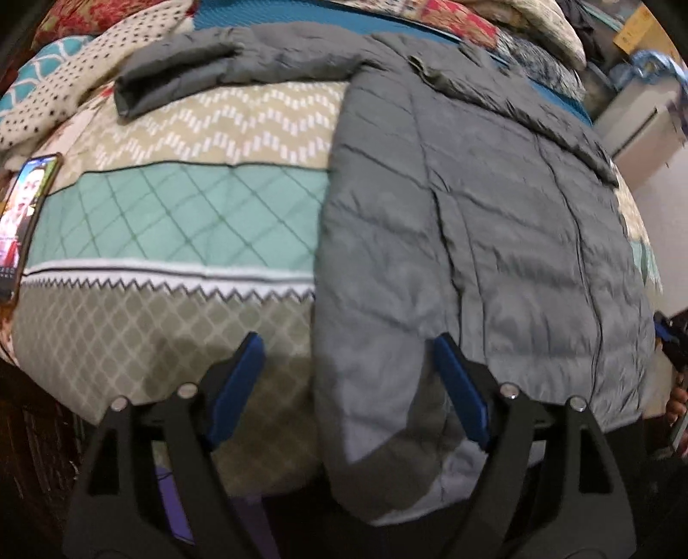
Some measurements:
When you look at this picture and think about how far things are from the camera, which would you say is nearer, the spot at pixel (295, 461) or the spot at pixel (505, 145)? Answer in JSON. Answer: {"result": "spot at pixel (295, 461)"}
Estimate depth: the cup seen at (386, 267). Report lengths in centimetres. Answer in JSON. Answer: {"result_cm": null}
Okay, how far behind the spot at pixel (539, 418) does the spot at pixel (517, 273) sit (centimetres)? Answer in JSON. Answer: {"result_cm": 8.9}
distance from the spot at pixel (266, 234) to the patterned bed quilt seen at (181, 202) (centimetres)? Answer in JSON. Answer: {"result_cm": 6.5}
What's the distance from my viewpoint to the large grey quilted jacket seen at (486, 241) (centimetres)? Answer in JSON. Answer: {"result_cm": 15.5}
